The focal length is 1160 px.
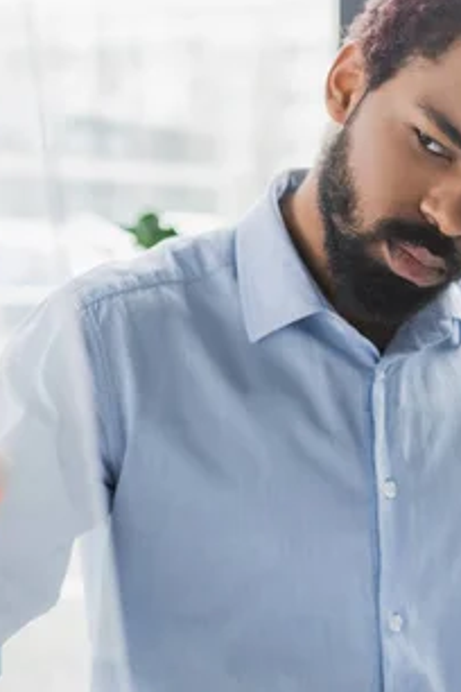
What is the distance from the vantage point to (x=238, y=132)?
40.5 inches

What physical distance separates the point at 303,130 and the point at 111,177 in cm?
91

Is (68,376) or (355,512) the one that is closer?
(68,376)

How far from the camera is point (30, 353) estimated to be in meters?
0.25

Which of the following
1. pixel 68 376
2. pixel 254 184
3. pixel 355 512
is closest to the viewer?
pixel 68 376

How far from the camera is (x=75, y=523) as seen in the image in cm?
33

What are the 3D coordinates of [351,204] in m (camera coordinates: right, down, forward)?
(0.07, -0.08, 0.69)

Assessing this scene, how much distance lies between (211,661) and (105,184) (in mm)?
319

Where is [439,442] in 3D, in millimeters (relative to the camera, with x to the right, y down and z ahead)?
(128, 58, 707)

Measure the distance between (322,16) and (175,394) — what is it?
72 centimetres

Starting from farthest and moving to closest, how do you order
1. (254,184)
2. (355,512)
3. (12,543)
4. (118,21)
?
(254,184) > (355,512) > (118,21) > (12,543)

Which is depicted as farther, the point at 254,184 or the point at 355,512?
the point at 254,184

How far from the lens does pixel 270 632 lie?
23.5 inches

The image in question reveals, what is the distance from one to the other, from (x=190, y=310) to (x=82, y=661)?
0.35 metres

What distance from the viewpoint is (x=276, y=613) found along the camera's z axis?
604mm

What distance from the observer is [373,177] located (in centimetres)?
68

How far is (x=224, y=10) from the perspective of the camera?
97cm

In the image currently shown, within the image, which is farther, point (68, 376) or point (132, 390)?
point (132, 390)

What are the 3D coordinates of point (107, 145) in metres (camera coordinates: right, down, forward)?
(-0.04, -0.06, 0.33)

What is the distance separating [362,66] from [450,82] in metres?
0.08

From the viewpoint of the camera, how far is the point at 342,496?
650 mm

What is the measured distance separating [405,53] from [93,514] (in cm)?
40

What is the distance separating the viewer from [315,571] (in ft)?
2.06
